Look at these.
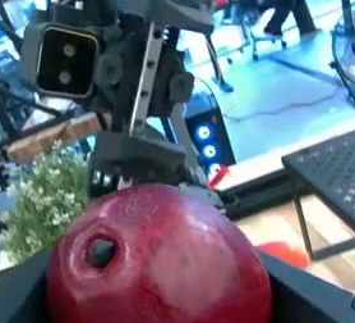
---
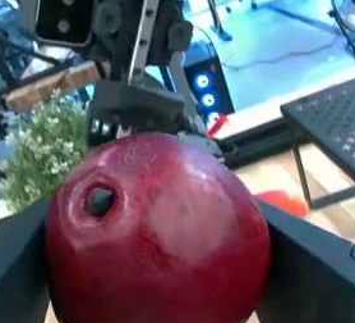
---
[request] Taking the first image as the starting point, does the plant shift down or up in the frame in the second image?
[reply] up
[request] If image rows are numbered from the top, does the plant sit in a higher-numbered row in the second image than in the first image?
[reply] no
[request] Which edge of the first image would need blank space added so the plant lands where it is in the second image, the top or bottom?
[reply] bottom
